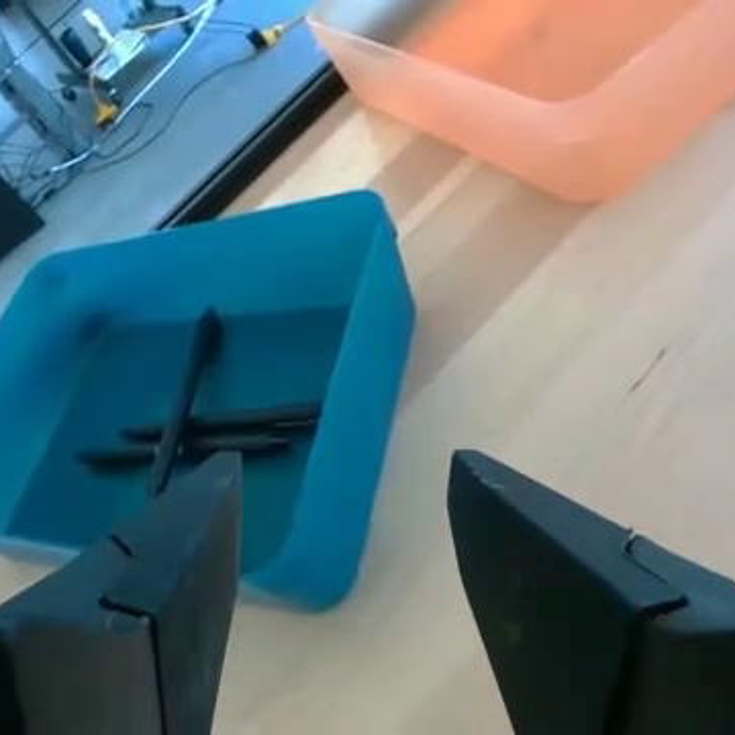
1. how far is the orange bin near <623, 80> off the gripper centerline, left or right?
Right: 132 millimeters.
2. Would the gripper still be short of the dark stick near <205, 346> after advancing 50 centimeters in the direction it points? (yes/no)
No.
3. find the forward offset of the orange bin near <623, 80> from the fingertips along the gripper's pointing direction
204 millimeters.
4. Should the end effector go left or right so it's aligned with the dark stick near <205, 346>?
Left.
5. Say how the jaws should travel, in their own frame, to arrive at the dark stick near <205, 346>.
Left: 58 millimeters / down: 65 millimeters / forward: 286 millimeters.
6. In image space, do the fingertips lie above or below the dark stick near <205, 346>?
Below.
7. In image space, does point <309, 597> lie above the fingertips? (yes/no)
No.
